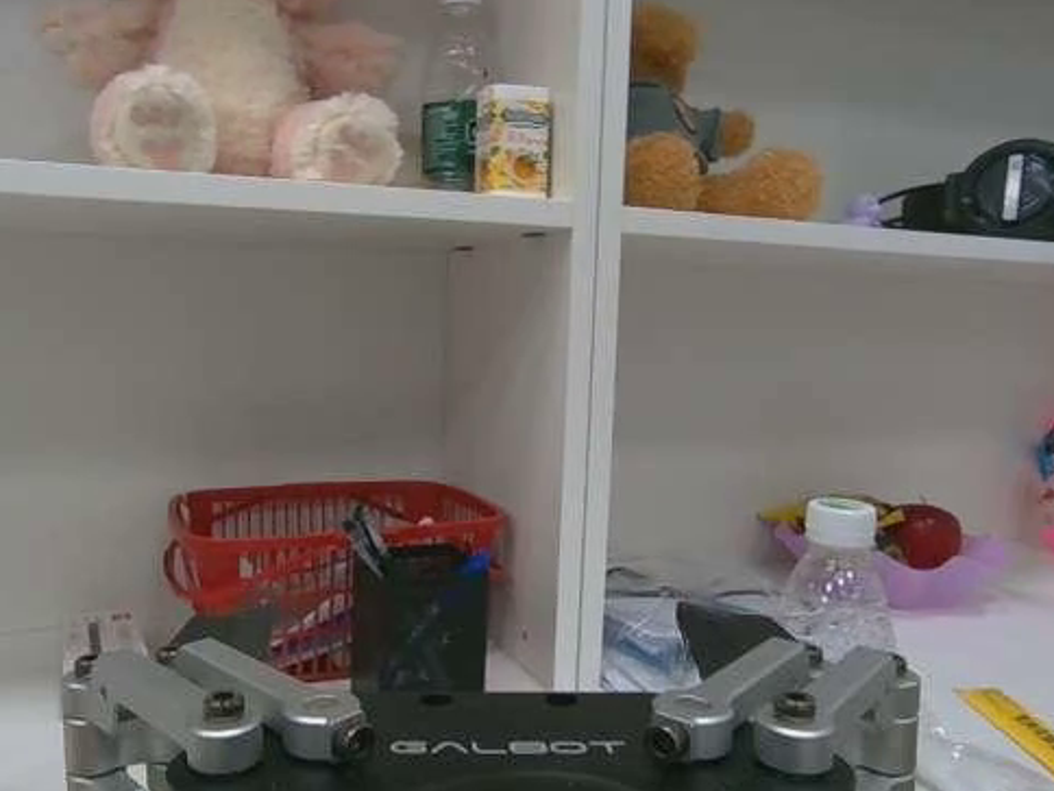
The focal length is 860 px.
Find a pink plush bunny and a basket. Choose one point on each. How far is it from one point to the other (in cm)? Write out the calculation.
Pink plush bunny: at (216, 62), depth ≈ 57.1 cm
Basket: at (251, 548), depth ≈ 57.3 cm
Difference across the image ≈ 32.7 cm
Depth difference = 57.3 − 57.1 = 0.2 cm
Total distance = √(difference across the image² + depth difference²) = √(32.7² + 0.2²) = 32.7 cm
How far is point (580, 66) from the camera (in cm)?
56.0
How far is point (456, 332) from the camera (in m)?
0.778
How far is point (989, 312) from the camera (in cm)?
103.6
